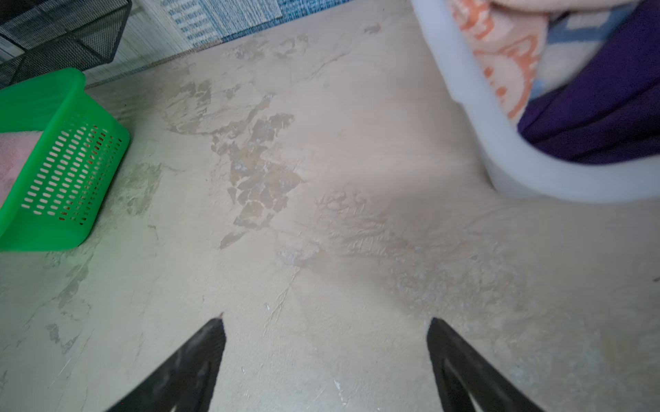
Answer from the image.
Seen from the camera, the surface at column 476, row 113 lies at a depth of 11.0cm.
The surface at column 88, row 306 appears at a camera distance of 29.8cm.
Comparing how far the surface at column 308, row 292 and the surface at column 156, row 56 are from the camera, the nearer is the surface at column 308, row 292.
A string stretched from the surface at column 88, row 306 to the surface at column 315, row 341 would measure 31.4cm.
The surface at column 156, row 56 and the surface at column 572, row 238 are 69.1cm apart.
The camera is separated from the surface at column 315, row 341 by 19.7cm.
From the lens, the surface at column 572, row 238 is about 16.6cm away.
